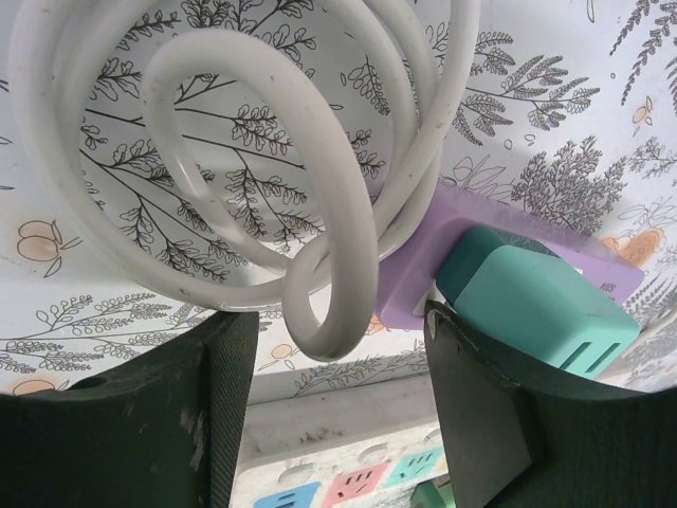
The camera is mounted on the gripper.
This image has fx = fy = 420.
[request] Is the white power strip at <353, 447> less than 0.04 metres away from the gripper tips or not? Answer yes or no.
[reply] no
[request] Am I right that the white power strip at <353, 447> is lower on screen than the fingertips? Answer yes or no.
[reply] yes
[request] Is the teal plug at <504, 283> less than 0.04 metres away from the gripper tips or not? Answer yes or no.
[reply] no
